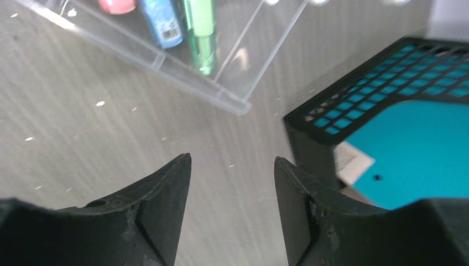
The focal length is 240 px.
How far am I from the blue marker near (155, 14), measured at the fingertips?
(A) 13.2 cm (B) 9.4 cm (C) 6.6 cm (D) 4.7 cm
A
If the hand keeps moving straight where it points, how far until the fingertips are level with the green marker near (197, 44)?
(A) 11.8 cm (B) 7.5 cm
A
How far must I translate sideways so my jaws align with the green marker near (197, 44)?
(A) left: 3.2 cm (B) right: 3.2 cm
A
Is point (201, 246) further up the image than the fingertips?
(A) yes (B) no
B
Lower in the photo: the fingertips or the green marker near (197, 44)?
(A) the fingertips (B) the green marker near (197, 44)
A
